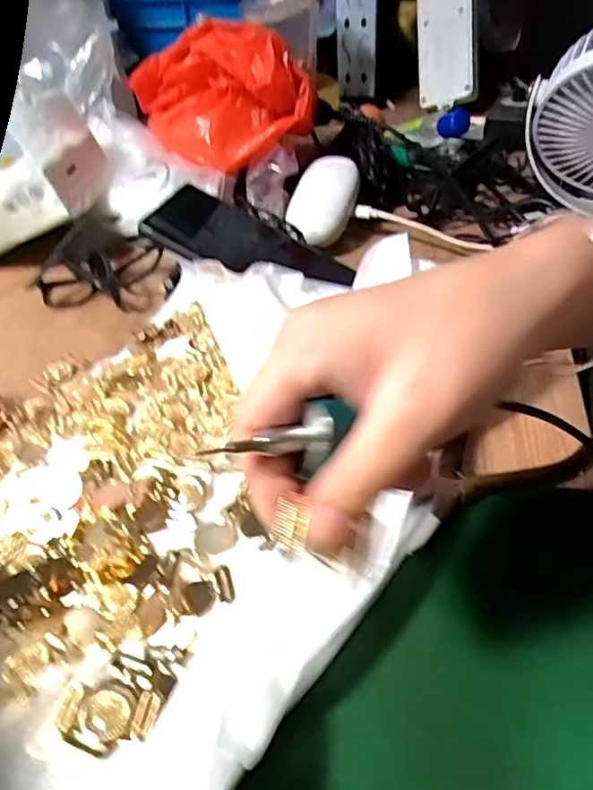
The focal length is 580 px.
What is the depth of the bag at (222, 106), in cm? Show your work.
Edge pixels: (150, 132), (292, 56)
Actual span ≈ 15.2 cm
Span in pixels = √((292 - 150)² + (132 - 56)²) = 161 px
Distance = focal length · actual span / span in pixels = 580 · 15.2 / 161 = 54.8 cm
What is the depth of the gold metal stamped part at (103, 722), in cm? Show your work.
Edge pixels: (66, 698), (147, 734)
Actual span ≈ 3.6 cm
Span in pixels = √((147 - 66)² + (734 - 698)²) = 89 px
Distance = focal length · actual span / span in pixels = 580 · 3.6 / 89 = 23.5 cm
